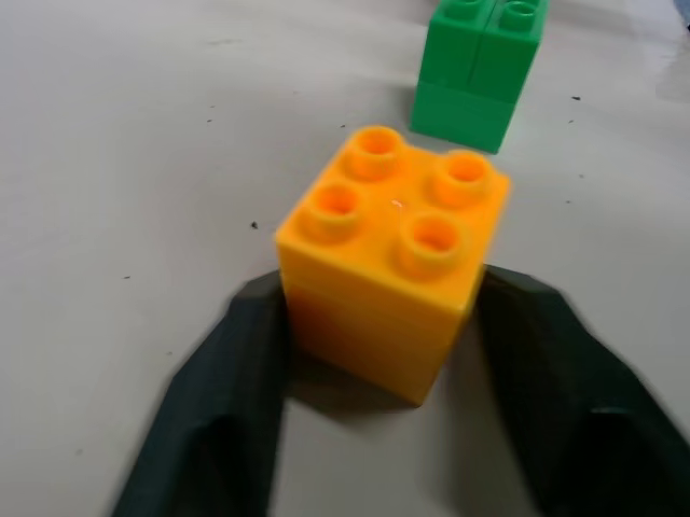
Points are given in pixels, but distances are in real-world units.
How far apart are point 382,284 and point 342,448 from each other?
36 mm

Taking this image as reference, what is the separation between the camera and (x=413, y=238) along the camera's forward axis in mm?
71

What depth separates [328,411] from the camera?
0.085 meters

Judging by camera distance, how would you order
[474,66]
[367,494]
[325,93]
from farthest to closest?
[325,93], [474,66], [367,494]

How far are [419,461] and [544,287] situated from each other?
1.68 inches

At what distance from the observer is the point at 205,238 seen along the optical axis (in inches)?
4.41

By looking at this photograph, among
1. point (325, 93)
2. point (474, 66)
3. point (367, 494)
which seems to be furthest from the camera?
point (325, 93)

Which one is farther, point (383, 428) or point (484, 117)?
point (484, 117)

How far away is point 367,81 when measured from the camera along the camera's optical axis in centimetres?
16.4

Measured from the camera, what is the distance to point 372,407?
8.6cm

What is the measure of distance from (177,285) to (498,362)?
76 mm

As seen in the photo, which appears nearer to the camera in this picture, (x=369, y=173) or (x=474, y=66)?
(x=369, y=173)

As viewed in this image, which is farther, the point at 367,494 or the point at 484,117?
the point at 484,117

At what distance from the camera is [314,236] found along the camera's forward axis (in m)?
0.073

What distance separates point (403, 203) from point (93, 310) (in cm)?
7.6

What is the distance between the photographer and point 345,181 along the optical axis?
0.256ft

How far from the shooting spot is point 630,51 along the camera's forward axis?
0.633 ft

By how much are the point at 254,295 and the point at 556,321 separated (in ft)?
0.186

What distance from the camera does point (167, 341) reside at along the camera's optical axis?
9.3cm

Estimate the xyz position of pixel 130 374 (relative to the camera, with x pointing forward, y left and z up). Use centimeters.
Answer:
(8.9, 4.5, -2.4)

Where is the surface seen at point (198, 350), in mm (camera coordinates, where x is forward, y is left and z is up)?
(73, 25, -16)

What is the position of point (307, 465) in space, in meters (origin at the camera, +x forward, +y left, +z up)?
(0.079, 0.007, -0.039)
